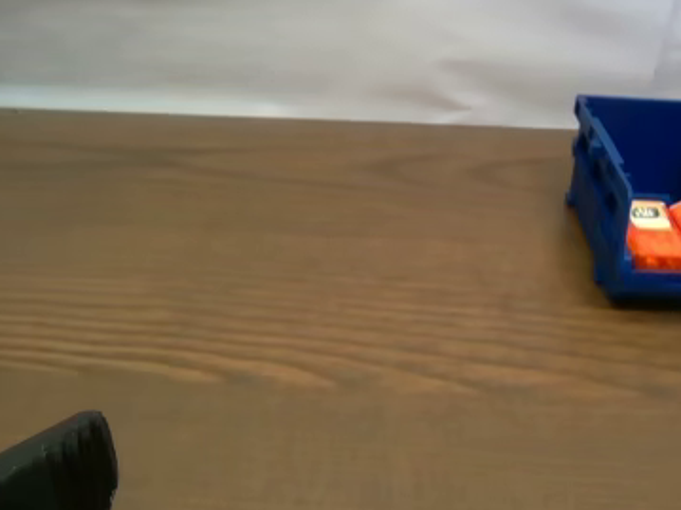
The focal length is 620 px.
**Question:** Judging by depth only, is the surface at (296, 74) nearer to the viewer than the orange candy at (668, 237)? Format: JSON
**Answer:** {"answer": false}

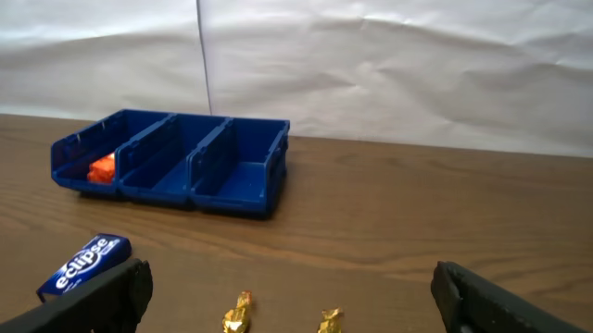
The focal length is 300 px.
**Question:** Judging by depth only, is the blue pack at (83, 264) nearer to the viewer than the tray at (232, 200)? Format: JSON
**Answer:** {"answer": true}

